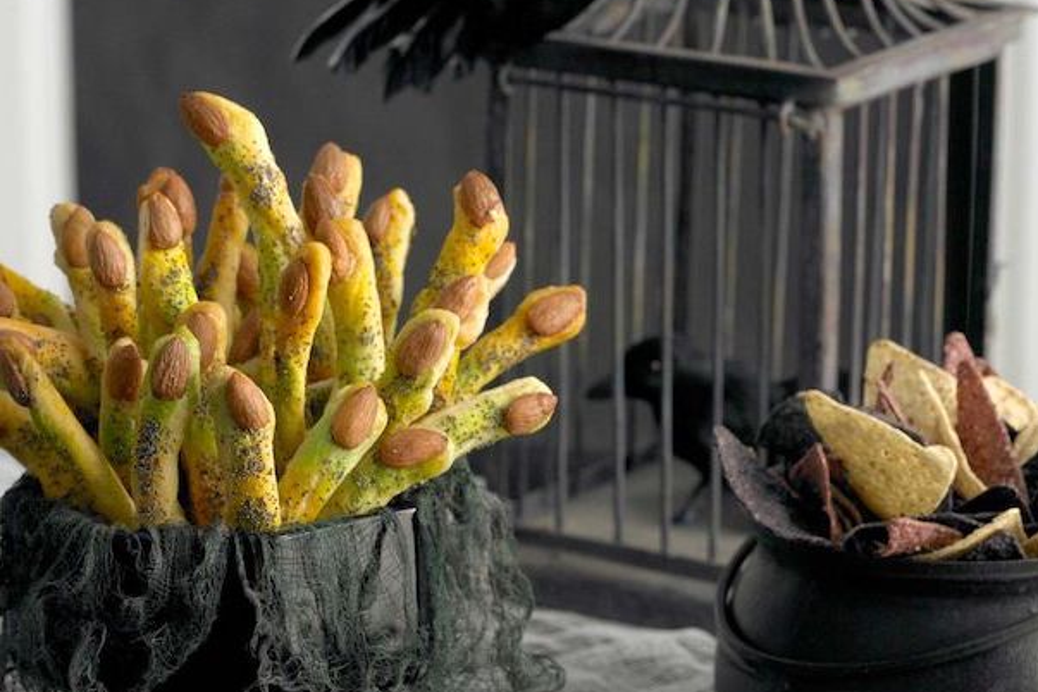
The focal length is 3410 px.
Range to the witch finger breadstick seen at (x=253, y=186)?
1.20 meters

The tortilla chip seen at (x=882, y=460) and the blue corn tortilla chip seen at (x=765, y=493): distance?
0.05 meters

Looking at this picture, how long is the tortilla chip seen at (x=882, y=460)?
0.06 meters

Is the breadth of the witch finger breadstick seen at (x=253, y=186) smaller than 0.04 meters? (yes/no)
yes

